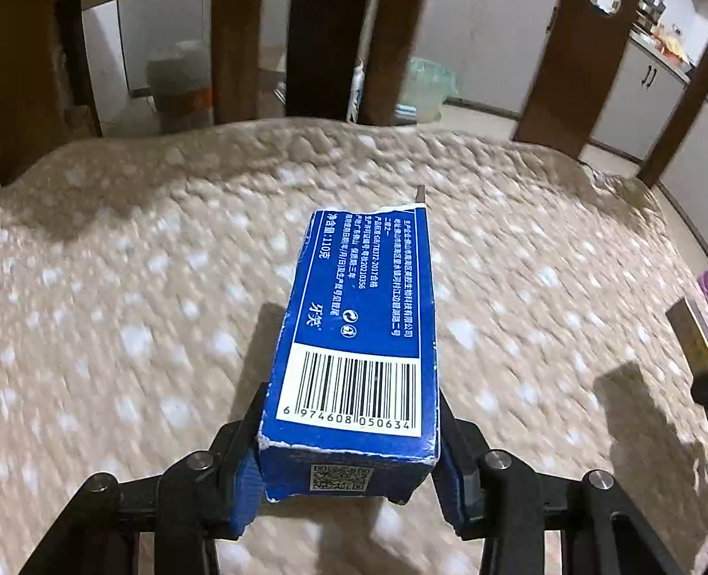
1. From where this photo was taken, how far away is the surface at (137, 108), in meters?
Looks like 1.097 meters.
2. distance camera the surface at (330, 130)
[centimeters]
About 23.8 centimeters from the camera.
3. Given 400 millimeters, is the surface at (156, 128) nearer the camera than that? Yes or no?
no
